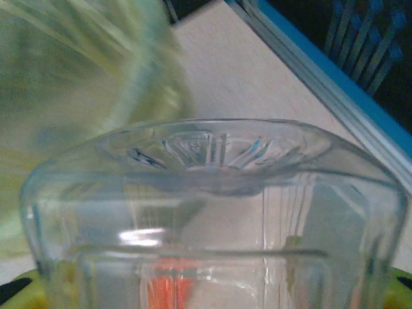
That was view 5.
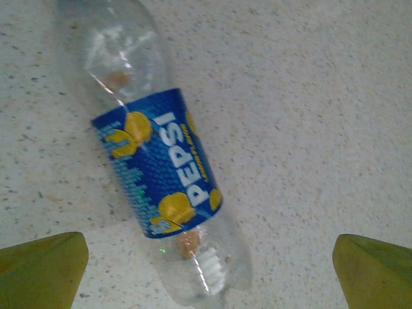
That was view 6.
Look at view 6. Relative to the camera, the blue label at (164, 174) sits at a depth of 0.138 meters.
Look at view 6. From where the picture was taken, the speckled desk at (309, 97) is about 0.270 meters away.
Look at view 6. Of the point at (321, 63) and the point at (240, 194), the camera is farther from the point at (321, 63).
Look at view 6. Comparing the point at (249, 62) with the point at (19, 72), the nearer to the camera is the point at (19, 72).
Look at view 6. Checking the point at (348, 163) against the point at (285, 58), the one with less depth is the point at (285, 58).
